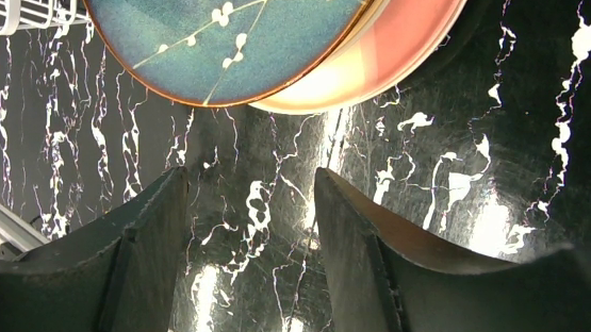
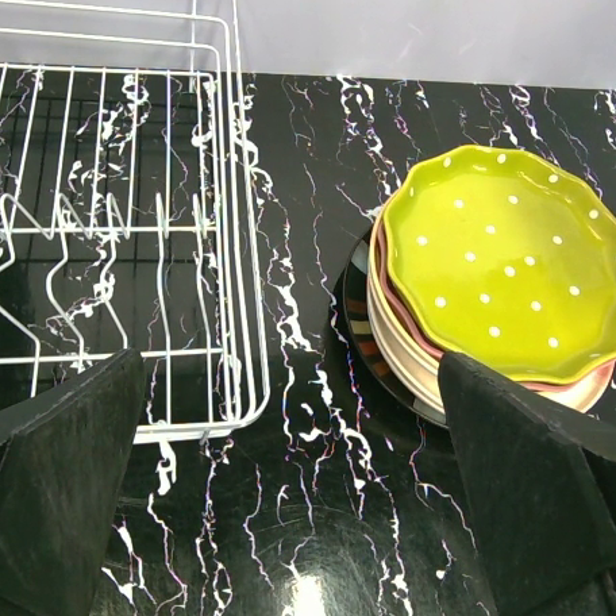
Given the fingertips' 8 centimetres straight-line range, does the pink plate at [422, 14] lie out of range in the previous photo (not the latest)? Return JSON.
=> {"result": true}
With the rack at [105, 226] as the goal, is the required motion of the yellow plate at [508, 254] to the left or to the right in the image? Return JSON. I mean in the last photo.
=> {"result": "left"}
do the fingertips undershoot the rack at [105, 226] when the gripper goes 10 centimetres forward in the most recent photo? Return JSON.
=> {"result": true}
